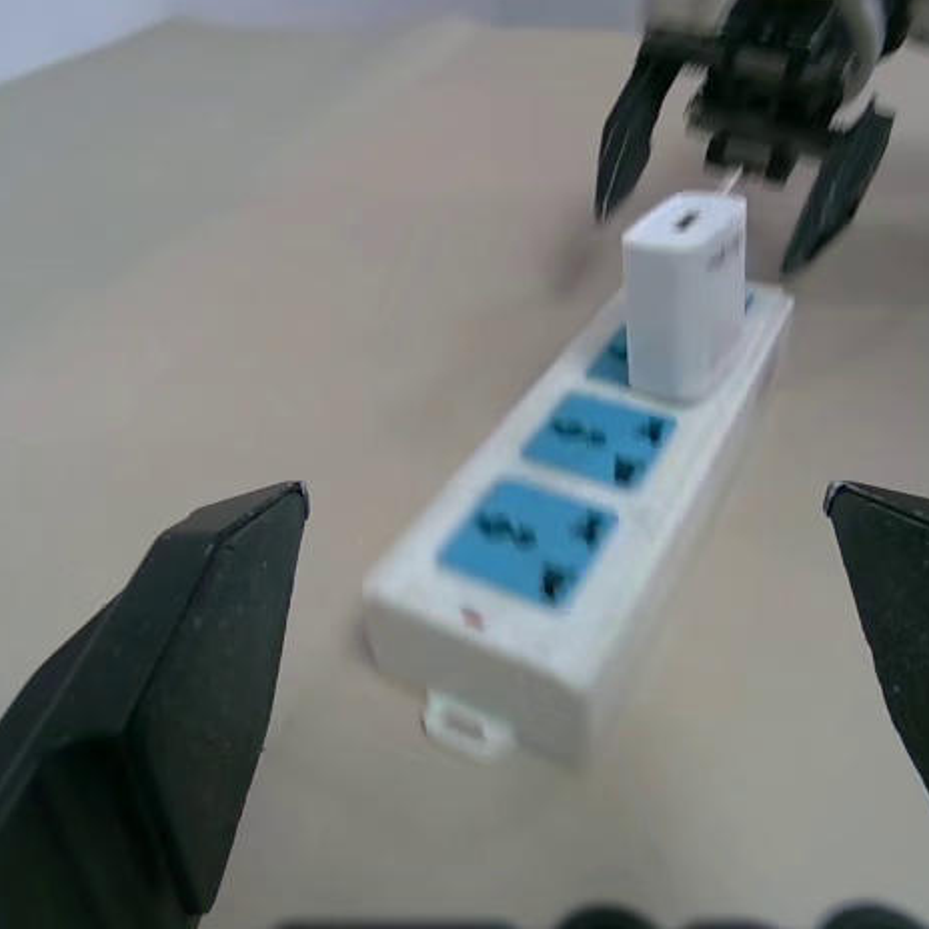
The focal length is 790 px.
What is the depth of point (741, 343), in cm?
25.8
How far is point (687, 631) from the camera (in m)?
0.221
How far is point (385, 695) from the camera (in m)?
0.209
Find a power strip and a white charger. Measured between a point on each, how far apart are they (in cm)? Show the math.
Power strip: pixel (515, 599), depth ≈ 18.3 cm
White charger: pixel (683, 249), depth ≈ 20.9 cm
Gap across the image ≈ 9.9 cm
Depth gap = 20.9 - 18.3 = 2.6 cm
Distance = √(gap across the image² + depth gap²) = √(9.9² + 2.6²) = 10.2 cm
